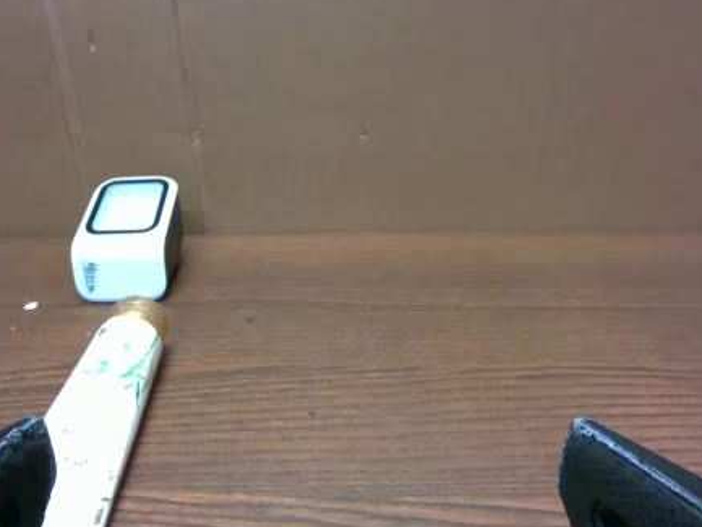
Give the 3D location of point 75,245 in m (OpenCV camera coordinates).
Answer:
(-0.261, -0.017, 0.475)

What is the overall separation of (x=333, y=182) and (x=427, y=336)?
24.7 centimetres

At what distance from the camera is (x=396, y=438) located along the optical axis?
346 mm

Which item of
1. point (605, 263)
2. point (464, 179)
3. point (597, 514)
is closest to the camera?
point (597, 514)

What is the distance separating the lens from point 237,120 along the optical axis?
586 mm

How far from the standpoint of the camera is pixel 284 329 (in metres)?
0.46

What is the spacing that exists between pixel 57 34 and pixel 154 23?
112mm

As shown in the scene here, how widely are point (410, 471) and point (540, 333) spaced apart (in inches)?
7.48

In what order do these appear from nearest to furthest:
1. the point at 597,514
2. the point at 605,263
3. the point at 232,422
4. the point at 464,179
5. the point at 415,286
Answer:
the point at 597,514, the point at 232,422, the point at 415,286, the point at 605,263, the point at 464,179

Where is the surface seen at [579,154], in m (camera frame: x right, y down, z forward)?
(0.252, -0.121, 0.604)

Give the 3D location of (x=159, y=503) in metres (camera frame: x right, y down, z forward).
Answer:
(-0.111, 0.139, 0.297)

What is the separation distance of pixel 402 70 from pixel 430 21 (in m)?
0.05

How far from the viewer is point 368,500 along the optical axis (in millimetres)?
303

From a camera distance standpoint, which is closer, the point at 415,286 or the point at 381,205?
the point at 415,286

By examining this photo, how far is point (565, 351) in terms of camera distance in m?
0.43

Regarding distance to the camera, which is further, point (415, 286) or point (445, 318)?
point (415, 286)

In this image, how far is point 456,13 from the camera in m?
0.54

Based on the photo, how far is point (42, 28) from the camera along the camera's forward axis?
0.54 m

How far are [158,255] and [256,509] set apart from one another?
26.5cm

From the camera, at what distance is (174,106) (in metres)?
0.58

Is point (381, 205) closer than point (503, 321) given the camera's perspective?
No

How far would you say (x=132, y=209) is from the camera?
0.51 metres

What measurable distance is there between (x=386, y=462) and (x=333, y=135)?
1.244 ft
